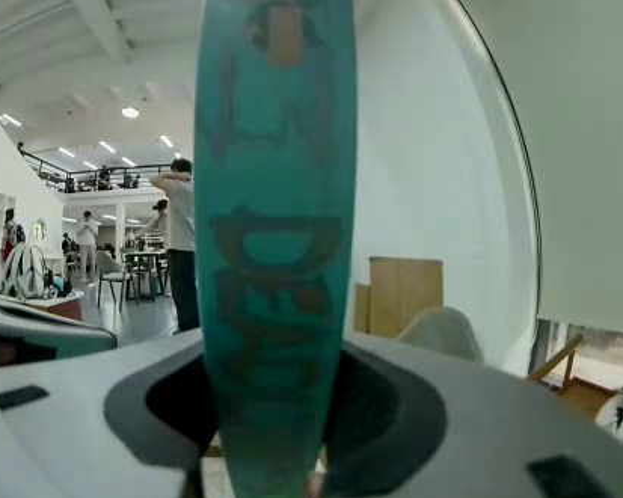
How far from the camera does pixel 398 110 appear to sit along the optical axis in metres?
1.178

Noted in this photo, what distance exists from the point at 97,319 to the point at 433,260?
10.449ft

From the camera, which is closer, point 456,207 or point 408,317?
point 456,207

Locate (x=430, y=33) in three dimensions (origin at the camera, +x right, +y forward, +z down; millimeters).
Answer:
(632, 784, -1003)

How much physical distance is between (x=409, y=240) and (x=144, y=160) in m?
5.541

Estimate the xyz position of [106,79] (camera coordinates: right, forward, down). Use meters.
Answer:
(-1.738, 1.151, -1.439)

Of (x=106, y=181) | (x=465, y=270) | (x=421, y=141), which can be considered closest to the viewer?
(x=465, y=270)

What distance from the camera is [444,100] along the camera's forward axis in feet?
2.820

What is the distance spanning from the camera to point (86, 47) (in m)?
0.909

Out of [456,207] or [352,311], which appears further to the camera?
[352,311]

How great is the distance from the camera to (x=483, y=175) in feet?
2.527

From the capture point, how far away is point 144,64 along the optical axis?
1213mm

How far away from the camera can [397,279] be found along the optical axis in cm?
135.1

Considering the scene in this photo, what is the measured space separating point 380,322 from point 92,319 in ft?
9.552

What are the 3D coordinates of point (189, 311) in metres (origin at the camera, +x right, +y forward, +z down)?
(-0.931, 1.611, 0.513)

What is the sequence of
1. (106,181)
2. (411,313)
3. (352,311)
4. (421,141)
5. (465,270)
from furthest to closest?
(106,181) → (352,311) → (411,313) → (421,141) → (465,270)

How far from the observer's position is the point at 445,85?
0.824m

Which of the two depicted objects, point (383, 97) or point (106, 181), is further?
point (106, 181)

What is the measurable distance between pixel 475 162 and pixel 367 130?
37.47 inches

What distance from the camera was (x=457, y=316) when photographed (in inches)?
37.51

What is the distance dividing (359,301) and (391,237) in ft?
1.938

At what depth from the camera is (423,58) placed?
2.911 feet

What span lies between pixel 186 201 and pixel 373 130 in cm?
141.2
